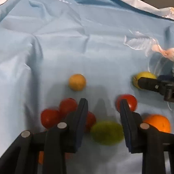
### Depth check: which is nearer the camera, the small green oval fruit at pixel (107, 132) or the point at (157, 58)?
small green oval fruit at pixel (107, 132)

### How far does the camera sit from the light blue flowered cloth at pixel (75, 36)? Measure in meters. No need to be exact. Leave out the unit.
0.22

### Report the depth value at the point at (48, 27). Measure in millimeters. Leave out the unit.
229

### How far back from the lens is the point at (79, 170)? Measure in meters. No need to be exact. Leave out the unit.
0.13

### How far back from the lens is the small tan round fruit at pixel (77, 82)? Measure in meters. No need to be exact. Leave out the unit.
0.18

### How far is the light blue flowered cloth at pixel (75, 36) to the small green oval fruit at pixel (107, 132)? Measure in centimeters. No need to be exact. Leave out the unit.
17

